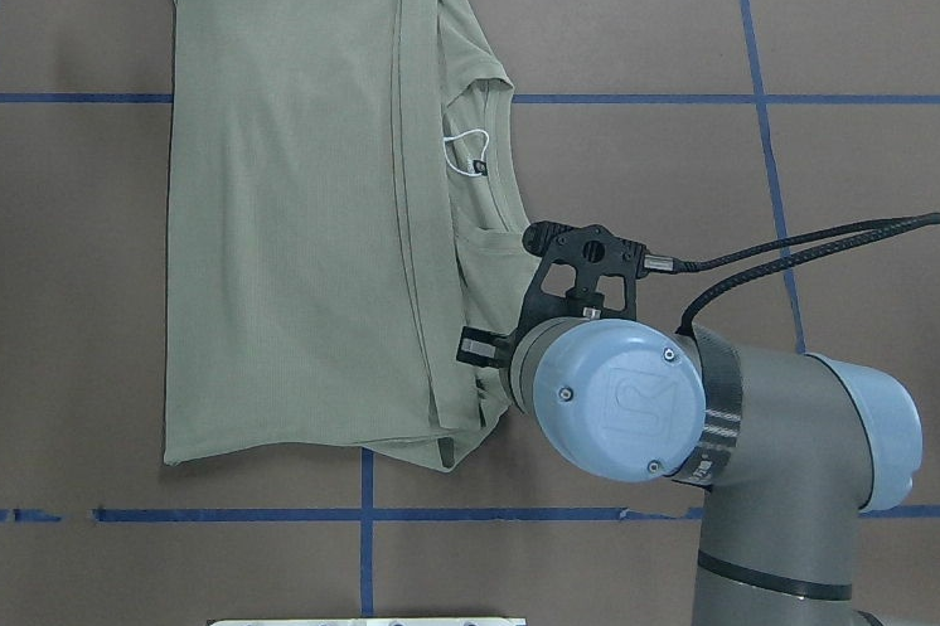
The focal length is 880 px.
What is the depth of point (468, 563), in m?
0.74
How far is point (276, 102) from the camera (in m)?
0.88
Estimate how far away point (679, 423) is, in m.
0.42
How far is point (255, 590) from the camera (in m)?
0.74
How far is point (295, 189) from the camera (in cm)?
85.3
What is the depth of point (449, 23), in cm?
92.8
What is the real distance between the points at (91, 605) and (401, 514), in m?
0.27
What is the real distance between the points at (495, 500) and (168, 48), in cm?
55.1
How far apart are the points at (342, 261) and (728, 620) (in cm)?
47.3
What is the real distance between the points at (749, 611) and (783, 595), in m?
0.02
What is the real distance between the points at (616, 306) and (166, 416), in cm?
42.2
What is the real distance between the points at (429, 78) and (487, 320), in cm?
25.5
